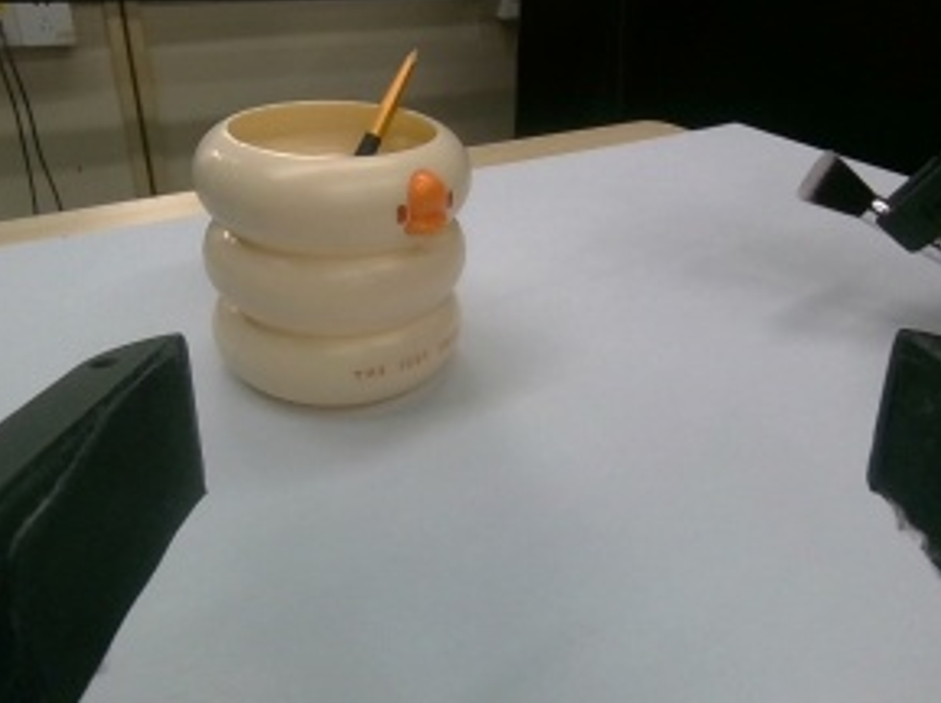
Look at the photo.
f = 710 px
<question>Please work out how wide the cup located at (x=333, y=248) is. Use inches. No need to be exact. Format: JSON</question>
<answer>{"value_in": 4}</answer>
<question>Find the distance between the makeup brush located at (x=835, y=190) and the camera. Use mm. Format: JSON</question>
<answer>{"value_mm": 339}</answer>
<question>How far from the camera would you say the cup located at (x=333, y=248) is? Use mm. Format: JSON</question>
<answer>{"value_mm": 237}</answer>
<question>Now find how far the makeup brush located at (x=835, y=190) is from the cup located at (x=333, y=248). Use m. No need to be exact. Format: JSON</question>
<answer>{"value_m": 0.25}</answer>
